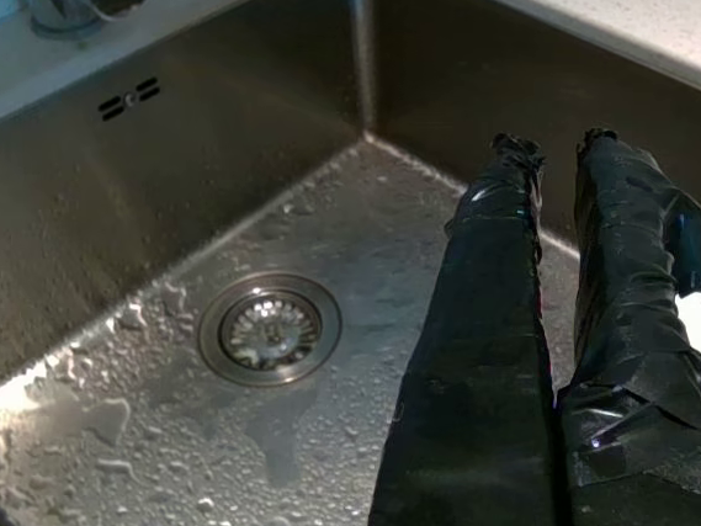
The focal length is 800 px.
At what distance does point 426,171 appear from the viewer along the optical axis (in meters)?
0.782

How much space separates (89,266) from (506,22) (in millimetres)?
374

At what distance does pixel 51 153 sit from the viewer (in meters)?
0.576

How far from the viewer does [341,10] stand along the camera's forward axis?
0.712 metres

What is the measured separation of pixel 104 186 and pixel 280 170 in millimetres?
177

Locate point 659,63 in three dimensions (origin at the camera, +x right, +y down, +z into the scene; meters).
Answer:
(0.223, -0.144, 0.556)

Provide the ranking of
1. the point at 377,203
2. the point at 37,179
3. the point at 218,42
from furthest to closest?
the point at 377,203, the point at 218,42, the point at 37,179

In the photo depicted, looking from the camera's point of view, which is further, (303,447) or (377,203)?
(377,203)

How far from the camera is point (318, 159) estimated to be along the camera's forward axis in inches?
30.83

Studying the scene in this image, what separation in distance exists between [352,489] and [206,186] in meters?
0.279

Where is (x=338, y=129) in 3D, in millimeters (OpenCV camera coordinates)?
(-9, -128, 784)

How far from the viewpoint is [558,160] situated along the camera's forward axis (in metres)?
0.674

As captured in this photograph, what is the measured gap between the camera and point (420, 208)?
0.752 m

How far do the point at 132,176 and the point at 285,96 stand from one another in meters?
0.156

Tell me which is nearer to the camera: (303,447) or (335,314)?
(303,447)

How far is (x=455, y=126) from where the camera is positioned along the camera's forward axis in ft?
2.402

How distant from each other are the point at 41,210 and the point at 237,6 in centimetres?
20.7

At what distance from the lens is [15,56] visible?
57.7cm

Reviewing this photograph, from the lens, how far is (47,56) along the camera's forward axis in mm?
578

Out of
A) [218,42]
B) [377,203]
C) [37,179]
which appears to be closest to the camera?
[37,179]

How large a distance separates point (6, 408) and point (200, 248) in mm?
191

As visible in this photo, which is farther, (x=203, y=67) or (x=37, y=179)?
(x=203, y=67)

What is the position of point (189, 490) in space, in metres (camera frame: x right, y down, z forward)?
(-0.108, 0.157, 0.582)
